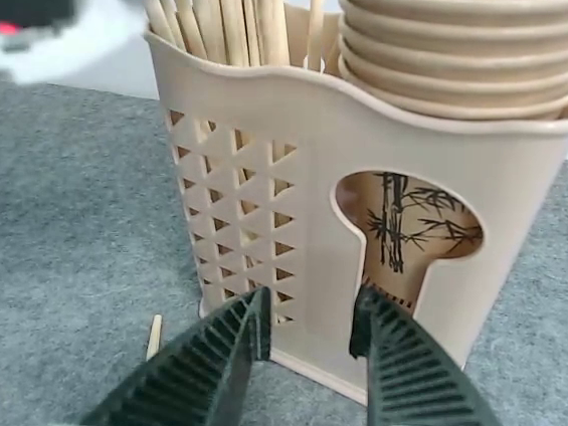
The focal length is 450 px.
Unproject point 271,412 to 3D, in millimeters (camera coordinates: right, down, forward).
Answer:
(-6, 95, 216)

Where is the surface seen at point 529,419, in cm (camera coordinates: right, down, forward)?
(11.6, 9.8, 21.1)

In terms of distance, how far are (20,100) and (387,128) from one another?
0.463 m

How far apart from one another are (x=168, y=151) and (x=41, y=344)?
0.198 m

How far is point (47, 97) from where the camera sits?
47.9cm

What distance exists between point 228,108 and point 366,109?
0.051m

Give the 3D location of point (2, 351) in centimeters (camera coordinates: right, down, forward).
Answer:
(-14.7, 7.2, 24.2)

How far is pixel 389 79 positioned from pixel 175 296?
0.642 feet

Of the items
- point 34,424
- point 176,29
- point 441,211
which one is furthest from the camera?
point 34,424

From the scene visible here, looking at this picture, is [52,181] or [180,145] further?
[52,181]

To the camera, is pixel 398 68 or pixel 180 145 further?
pixel 180 145

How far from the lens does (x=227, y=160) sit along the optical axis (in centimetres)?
17.3

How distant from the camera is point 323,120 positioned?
0.138 meters

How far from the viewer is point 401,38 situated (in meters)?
0.113

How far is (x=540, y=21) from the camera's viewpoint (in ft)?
0.326

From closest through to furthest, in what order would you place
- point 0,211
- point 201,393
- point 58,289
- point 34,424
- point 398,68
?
point 201,393 → point 398,68 → point 34,424 → point 58,289 → point 0,211

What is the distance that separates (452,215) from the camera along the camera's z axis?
139mm

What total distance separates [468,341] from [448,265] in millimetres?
47

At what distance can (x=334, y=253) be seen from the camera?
172mm

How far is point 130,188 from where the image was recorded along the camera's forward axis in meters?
0.355

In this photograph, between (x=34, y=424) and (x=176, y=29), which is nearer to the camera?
(x=176, y=29)

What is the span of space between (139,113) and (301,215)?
33.6 cm

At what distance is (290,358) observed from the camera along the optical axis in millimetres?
233
